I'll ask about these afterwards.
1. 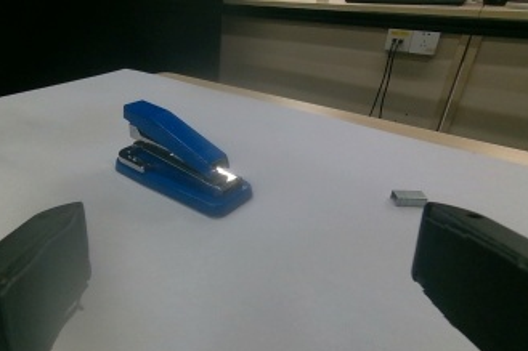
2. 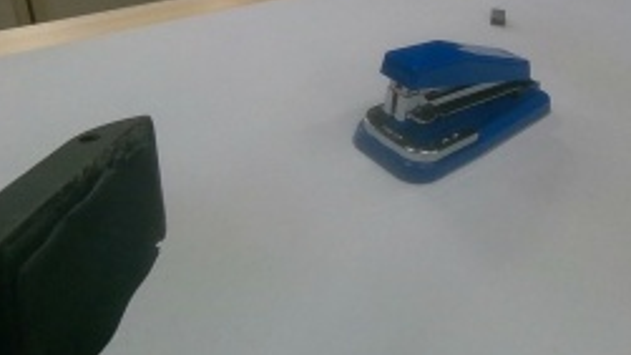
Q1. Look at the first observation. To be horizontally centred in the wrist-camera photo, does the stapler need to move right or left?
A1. right

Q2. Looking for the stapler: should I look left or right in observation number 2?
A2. right

